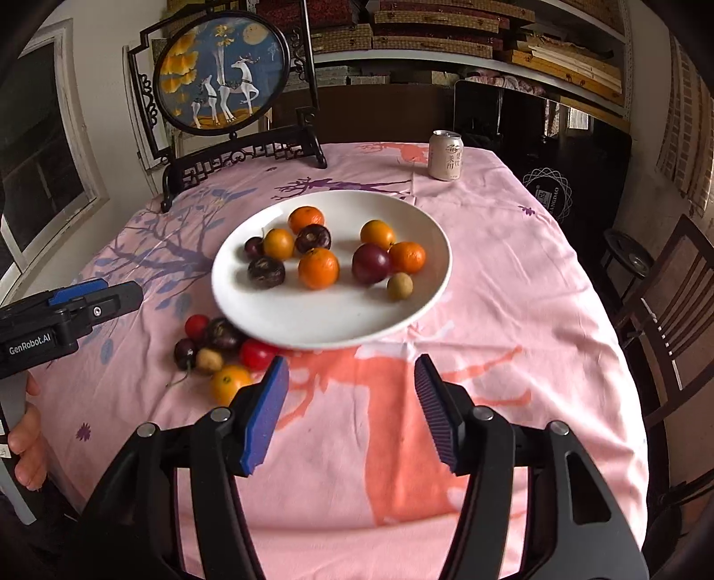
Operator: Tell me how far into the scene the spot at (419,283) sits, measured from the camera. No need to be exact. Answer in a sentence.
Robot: It's about 26 cm away.
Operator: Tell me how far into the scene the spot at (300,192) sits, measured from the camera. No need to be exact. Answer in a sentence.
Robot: It's about 45 cm away.
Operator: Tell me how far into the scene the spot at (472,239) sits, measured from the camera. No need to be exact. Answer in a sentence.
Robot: It's about 33 cm away.
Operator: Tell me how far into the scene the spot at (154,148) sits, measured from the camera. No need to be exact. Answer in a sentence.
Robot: It's about 45 cm away.
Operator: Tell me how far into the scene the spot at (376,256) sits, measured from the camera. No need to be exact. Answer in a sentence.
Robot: It's about 26 cm away.
